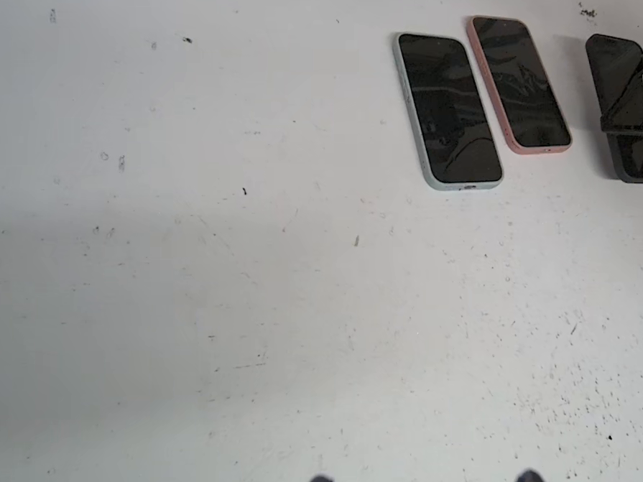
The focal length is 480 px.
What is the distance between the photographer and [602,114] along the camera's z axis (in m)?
0.42

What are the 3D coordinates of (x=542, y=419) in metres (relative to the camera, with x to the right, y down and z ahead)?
(0.159, 0.120, 0.328)

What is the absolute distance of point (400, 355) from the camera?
328 millimetres

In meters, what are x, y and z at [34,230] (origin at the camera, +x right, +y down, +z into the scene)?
(-0.157, -0.006, 0.318)

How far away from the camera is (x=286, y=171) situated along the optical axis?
14.30 inches

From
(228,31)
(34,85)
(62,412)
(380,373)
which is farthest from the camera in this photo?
(228,31)

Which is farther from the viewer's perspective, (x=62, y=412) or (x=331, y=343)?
(x=331, y=343)

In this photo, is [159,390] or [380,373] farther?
[380,373]

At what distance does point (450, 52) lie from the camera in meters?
0.43

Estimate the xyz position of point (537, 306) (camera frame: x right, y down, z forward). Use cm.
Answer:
(17.3, 4.9, 36.2)

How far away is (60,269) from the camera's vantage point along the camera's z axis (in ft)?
1.02

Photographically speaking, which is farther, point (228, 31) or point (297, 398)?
point (228, 31)

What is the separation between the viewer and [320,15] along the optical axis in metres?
0.43

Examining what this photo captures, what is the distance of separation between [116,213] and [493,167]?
279 millimetres

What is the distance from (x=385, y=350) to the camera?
1.072 feet

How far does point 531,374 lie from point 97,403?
273 mm

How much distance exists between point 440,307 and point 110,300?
207mm

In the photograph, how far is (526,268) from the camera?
373 millimetres

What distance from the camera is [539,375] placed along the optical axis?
0.34m

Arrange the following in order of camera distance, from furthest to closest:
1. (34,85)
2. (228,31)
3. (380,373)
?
(228,31), (34,85), (380,373)

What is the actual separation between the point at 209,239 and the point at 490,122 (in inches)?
10.37

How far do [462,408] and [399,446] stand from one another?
50 millimetres

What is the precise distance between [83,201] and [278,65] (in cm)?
16.7
